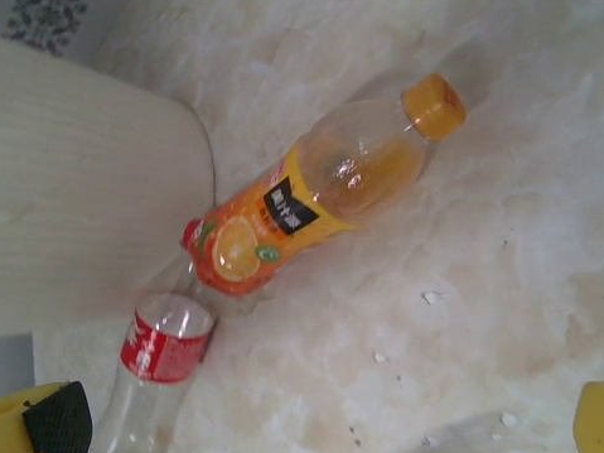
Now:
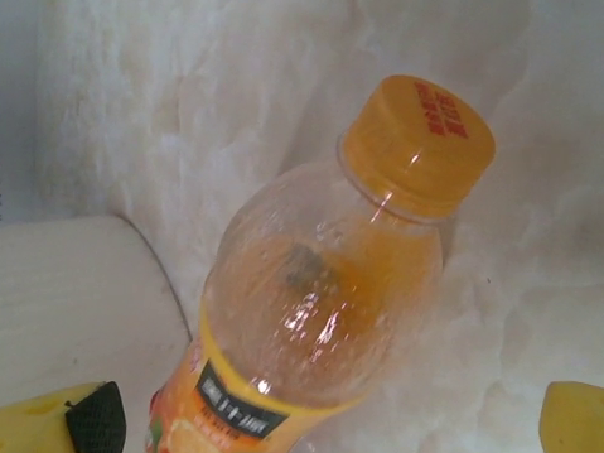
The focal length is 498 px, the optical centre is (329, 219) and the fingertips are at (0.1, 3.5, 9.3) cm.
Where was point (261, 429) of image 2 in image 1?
[295, 226]
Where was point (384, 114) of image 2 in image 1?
[428, 86]
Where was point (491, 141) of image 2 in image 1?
[464, 116]
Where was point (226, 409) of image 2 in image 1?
[282, 208]
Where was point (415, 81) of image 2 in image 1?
[443, 80]
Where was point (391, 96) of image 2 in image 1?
[434, 80]
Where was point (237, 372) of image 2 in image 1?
[305, 185]
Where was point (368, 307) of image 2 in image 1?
[384, 171]
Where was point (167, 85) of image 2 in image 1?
[275, 30]
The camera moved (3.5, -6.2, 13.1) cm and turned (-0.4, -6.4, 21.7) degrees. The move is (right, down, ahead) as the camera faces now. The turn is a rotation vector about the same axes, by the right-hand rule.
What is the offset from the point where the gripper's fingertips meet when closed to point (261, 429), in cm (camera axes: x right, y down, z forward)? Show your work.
Same point in image 1: (295, 226)
Lens distortion: small
With the camera's turn undone = (295, 226) rotated by (0.4, 6.4, -21.7) degrees = (354, 224)
Shift in y = 224 - 429 = -205 px
Pixels from centre = 224 - 219 = 5 px
Depth = (focal length × move down - pixels from centre × move ahead) / shift = (498 × (-6.2) - 5 × 13.1) / (-205) = (-3087.6 - 65.5) / (-205) = -3153.1 / (-205) = 15.4 cm
Right of the camera = (x - centre x) × depth / focal length = (261 - 329) × 15.4 / 498 = -2.1 cm
Down from the camera = (y - centre y) × depth / focal length = (429 - 219) × 15.4 / 498 = 6.5 cm
From the fingertips = (right, down, depth) - fingertips = (-2.1, 6.5, 15.4) - (0.1, 3.5, 9.3) = (-2.2, 3.0, 6.1) cm
Between the fingers? no
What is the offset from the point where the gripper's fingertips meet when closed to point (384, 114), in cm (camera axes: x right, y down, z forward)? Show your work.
Same point in image 1: (428, 86)
Lens distortion: small
With the camera's turn undone = (428, 86) rotated by (0.4, 6.4, -21.7) degrees = (427, 41)
Shift in y = 41 - 114 = -73 px
Pixels from centre = 41 - 219 = -178 px
Depth = (focal length × move down - pixels from centre × move ahead) / shift = (498 × (-6.2) - (-178) × 13.1) / (-73) = (-3087.6 - (-2331.8)) / (-73) = -755.8 / (-73) = 10.4 cm
Right of the camera = (x - centre x) × depth / focal length = (384 - 329) × 10.4 / 498 = 1.1 cm
Down from the camera = (y - centre y) × depth / focal length = (114 - 219) × 10.4 / 498 = -2.2 cm
From the fingertips = (right, down, depth) - fingertips = (1.1, -2.2, 10.4) - (0.1, 3.5, 9.3) = (1.0, -5.7, 1.1) cm
Between the fingers? no
